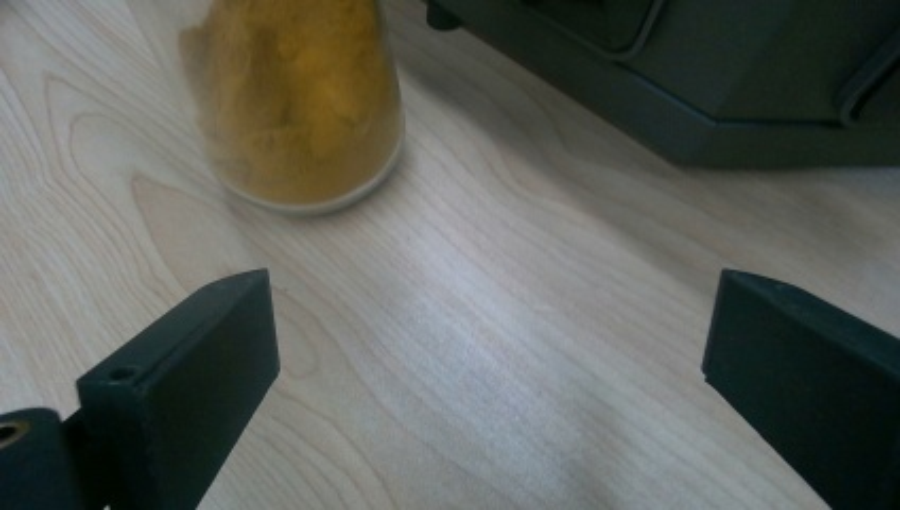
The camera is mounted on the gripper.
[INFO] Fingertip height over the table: 1.9 cm
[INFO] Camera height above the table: 12.1 cm
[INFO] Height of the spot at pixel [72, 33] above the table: 0.0 cm
